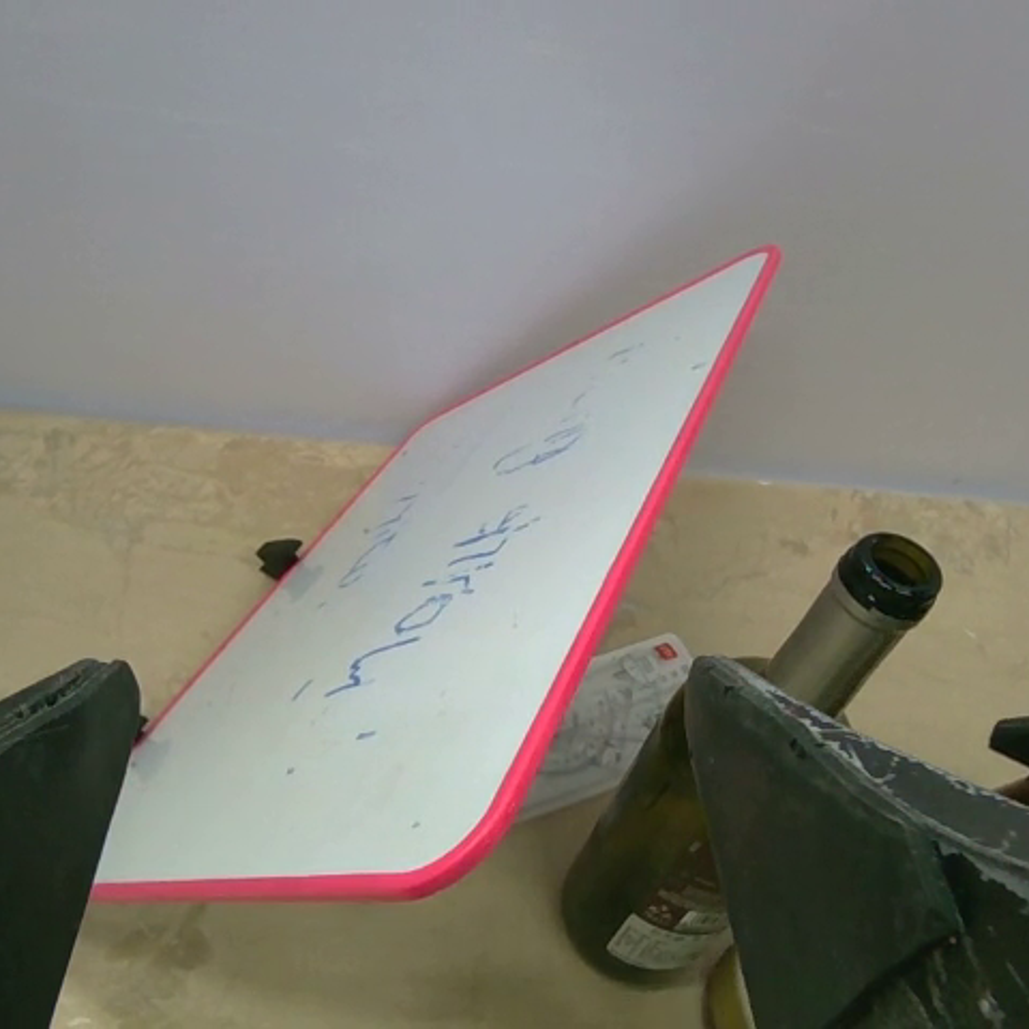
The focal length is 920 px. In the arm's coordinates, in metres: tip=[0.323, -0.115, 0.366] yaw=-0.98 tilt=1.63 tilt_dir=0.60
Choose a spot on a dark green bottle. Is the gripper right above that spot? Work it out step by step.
Dark green bottle: pixel (639, 890)
Where the gripper would land: below the image
Offset right in the image ≈ 0.126 m
Offset up in the image ≈ 0.083 m
Image right, in the arm's axes = (cos(yaw), sin(yaw)) = (cos(-0.98), sin(-0.98)) = (0.557, -0.830)
Image up, in the arm's axes = (-sin(yaw), cos(yaw)) = (0.830, 0.557)
Move = offset right · image right + offset up · image up = 0.126 · (0.557, -0.830) + 0.083 · (0.830, 0.557) = (0.139, -0.058) m
Target = tip + move = (0.323, -0.115) + (0.139, -0.058) = (0.462, -0.173) m
Length of the move = √(0.139² + (-0.058)²) = 0.151 m
Lined up (within 0.02 m)? 0.151 ≥ 0.02, so no
